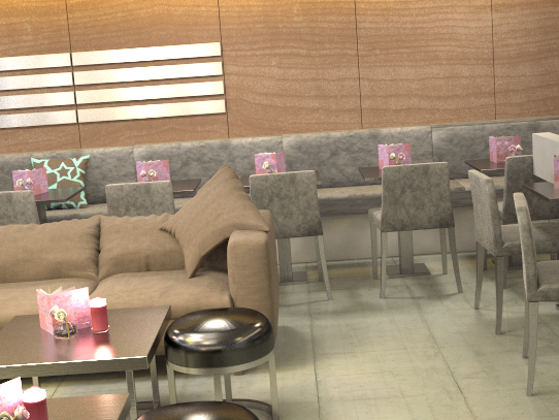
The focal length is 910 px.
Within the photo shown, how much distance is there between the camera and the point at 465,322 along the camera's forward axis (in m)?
4.67

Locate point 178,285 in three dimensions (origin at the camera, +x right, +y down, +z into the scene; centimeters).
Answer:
(-46, 34, 420)

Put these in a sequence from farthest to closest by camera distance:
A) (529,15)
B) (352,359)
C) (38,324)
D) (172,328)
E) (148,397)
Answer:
(529,15), (352,359), (148,397), (38,324), (172,328)

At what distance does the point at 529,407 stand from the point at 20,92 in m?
4.42

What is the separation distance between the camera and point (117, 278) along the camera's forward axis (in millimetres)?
4423

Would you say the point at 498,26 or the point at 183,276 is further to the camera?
the point at 498,26

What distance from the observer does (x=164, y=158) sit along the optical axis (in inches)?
253

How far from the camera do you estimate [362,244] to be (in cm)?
624

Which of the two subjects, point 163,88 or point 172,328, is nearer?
point 172,328

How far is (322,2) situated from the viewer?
642cm

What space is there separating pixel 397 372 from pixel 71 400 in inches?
66.2

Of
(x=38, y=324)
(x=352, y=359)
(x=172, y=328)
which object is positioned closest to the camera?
(x=172, y=328)

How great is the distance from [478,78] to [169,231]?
301 cm

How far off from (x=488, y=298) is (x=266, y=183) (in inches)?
54.8

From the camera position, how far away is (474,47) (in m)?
6.46

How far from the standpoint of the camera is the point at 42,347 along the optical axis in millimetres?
3394

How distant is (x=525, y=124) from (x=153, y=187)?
278cm

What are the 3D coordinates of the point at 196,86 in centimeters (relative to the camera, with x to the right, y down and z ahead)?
(-59, -89, 651)

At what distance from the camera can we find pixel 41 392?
2563 mm

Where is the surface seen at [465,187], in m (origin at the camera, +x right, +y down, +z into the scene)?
(1.24, -0.15, 6.08)

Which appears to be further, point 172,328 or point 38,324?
point 38,324

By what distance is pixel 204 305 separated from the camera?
159 inches

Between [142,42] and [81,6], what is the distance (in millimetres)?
494
